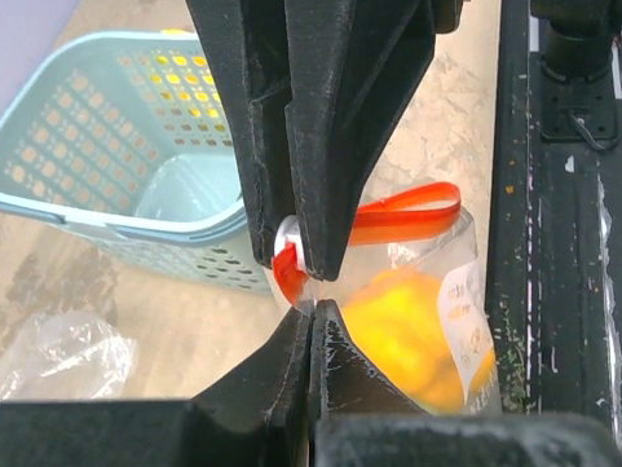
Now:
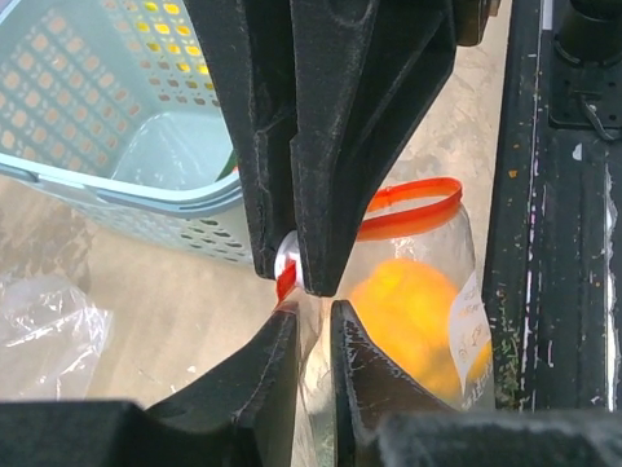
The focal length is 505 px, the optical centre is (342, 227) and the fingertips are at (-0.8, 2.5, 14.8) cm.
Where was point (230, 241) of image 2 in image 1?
[241, 268]
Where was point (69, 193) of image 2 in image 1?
[92, 232]
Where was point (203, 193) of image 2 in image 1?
[213, 222]
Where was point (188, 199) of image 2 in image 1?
[199, 229]
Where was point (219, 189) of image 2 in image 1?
[227, 216]
